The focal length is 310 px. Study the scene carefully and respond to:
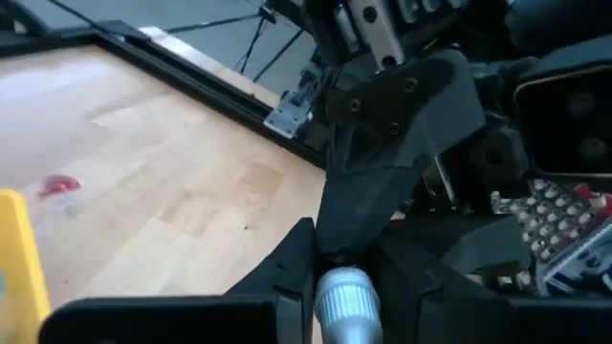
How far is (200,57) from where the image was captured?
0.580m

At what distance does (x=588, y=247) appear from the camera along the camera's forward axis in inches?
12.81

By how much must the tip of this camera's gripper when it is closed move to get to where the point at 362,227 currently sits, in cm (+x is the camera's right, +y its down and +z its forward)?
(0.5, -0.5, -2.4)

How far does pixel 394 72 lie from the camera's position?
0.111 meters

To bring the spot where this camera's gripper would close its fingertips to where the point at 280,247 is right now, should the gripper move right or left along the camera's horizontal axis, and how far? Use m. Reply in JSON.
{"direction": "left", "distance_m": 0.017}

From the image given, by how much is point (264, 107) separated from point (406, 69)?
43.2cm

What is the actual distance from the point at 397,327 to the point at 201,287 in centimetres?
22.4

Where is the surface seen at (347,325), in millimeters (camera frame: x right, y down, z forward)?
(9, 34, 71)

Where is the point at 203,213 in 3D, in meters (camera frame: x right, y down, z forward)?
(-0.107, 0.039, 0.315)

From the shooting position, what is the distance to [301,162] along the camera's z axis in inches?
18.67

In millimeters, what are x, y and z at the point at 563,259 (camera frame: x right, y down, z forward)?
(278, 91, 334)

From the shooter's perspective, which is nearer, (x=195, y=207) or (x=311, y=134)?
(x=195, y=207)

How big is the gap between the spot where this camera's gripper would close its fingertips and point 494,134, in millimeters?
72

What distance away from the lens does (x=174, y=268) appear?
258mm

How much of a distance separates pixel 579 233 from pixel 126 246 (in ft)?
1.439

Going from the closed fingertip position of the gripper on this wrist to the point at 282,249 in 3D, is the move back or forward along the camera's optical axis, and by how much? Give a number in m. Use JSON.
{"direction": "back", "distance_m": 0.029}

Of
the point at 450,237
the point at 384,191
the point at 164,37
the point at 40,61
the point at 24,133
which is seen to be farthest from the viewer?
the point at 164,37

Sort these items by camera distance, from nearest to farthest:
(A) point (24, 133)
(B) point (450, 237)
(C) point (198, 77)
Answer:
(B) point (450, 237) < (A) point (24, 133) < (C) point (198, 77)

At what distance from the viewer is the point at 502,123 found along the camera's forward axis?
0.390 feet

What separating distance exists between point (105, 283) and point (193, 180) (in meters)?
0.141

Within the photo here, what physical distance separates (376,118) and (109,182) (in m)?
0.278

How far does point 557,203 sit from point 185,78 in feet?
1.674

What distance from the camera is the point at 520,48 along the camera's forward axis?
15.5 cm

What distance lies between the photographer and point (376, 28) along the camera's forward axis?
0.389 feet

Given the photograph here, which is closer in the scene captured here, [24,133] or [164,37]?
[24,133]

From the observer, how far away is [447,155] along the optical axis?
0.429ft

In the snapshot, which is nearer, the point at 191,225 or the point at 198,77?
the point at 191,225
